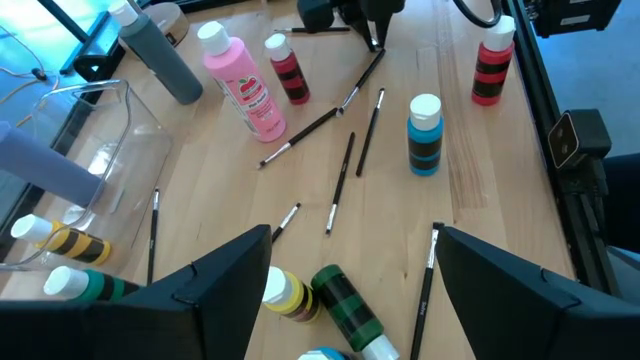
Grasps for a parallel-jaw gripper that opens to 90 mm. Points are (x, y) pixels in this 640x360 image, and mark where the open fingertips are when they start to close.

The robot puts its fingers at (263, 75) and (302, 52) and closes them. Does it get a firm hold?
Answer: No

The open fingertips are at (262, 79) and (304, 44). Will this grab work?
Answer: No

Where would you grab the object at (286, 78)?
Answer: [[271, 73], [297, 49]]

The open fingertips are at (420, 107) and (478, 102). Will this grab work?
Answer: No

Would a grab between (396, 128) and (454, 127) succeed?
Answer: Yes

